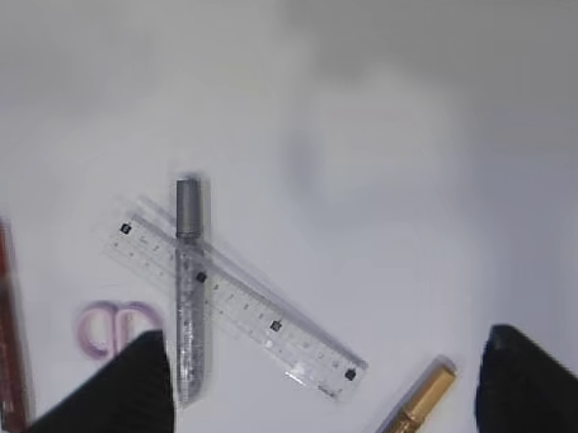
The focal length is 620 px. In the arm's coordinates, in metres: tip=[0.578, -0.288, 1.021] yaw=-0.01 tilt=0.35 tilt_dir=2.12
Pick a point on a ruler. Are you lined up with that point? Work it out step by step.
Ruler: at (238, 296)
Where the gripper would land: (393, 209)
Error right in the image: about -0.086 m
Error up in the image: about -0.051 m
Image right, in the arm's axes = (cos(yaw), sin(yaw)) = (cos(-0.01), sin(-0.01)) = (1.000, -0.010)
Image up, in the arm's axes = (-sin(yaw), cos(yaw)) = (0.010, 1.000)
Move = error right * image right + error up * image up = -0.086 * (1.000, -0.010) + (-0.051) * (0.010, 1.000) = (-0.087, -0.050) m
Goal = tip + move = (0.578, -0.288) + (-0.087, -0.050) = (0.491, -0.338) m
Distance to move = sqrt((-0.087)^2 + (-0.050)^2) = 0.100 m
Lined up (within 0.02 m)? 0.100 >= 0.02, so no
